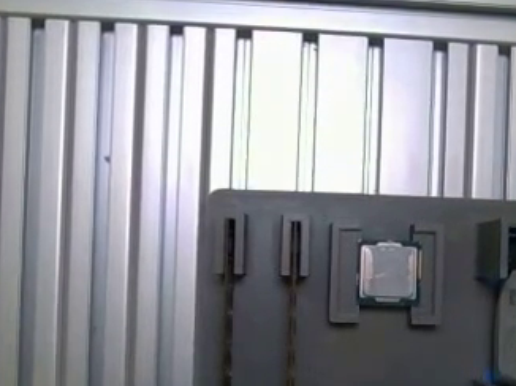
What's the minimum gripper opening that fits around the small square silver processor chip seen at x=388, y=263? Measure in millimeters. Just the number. 33
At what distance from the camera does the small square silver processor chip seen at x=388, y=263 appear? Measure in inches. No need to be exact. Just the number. 14
